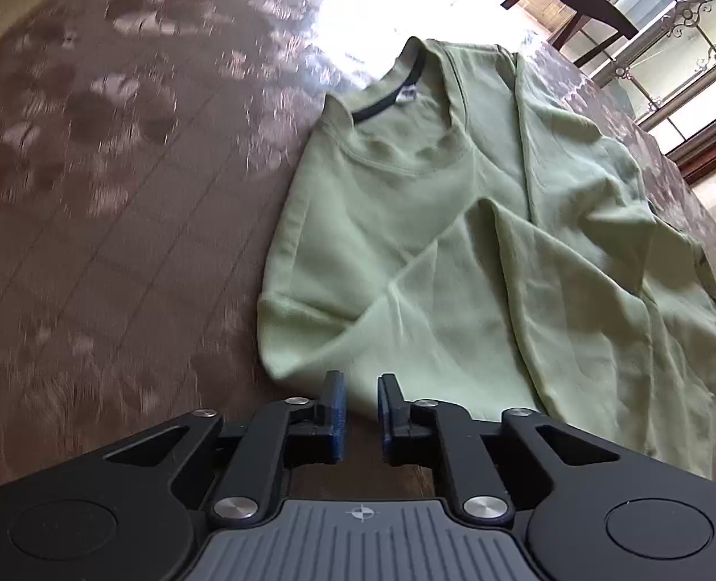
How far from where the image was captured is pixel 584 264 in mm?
296

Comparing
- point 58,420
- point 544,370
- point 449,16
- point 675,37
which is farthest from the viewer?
point 675,37

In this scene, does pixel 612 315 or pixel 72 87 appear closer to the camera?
pixel 72 87

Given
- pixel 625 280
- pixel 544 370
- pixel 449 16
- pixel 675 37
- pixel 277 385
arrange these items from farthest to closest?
pixel 675 37 → pixel 449 16 → pixel 625 280 → pixel 544 370 → pixel 277 385

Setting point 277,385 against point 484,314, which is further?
point 484,314

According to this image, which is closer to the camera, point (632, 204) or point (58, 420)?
point (58, 420)

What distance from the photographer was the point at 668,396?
348 mm

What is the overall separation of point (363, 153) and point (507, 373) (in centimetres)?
17.0

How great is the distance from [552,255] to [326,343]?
0.605 feet

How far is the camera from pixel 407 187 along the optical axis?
0.279 meters

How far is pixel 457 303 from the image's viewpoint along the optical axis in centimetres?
25.7

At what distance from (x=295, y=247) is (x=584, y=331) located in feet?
0.735

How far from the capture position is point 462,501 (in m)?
0.063

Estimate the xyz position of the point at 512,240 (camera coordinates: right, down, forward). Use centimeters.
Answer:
(10.6, -3.4, 28.1)

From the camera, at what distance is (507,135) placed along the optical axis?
0.367 metres

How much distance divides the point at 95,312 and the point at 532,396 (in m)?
0.259

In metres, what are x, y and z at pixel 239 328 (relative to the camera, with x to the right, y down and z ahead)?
(-0.058, 0.019, 0.204)

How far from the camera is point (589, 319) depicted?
29.5 centimetres

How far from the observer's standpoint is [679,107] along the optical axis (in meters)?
1.910

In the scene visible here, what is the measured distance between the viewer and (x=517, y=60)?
435mm

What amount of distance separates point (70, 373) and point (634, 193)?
515 millimetres

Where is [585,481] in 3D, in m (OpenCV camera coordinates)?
(0.040, 0.034, 0.062)

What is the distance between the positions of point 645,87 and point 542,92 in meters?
2.392
